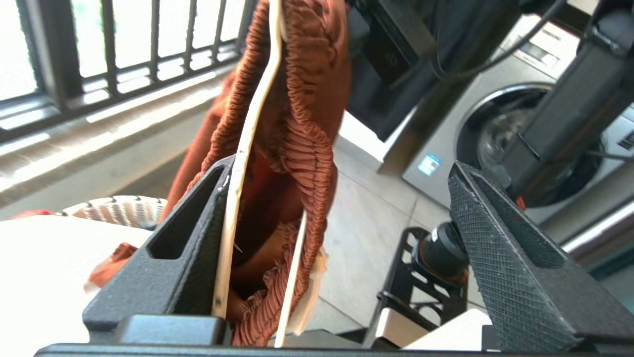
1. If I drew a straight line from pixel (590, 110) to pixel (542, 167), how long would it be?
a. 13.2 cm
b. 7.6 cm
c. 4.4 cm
b. 7.6 cm
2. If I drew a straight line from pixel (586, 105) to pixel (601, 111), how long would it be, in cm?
1.4 cm
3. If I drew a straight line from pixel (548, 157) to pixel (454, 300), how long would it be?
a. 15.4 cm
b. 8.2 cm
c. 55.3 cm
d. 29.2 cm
d. 29.2 cm
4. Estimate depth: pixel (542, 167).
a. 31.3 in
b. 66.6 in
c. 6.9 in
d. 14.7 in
d. 14.7 in
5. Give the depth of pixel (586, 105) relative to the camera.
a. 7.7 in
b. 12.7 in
b. 12.7 in
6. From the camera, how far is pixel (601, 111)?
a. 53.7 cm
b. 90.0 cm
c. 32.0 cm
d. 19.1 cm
c. 32.0 cm
